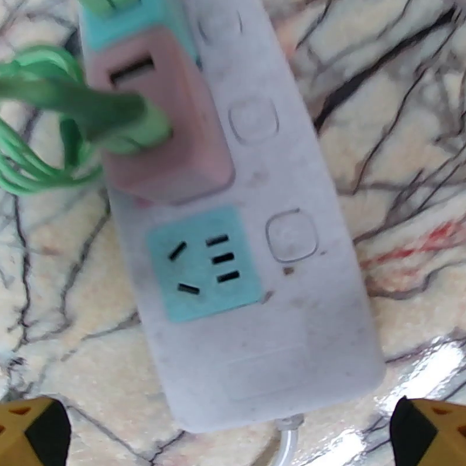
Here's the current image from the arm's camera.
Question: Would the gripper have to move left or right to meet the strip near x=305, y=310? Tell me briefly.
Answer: Right!

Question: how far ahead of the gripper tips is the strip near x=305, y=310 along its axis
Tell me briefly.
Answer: Around 0.037 metres forward.

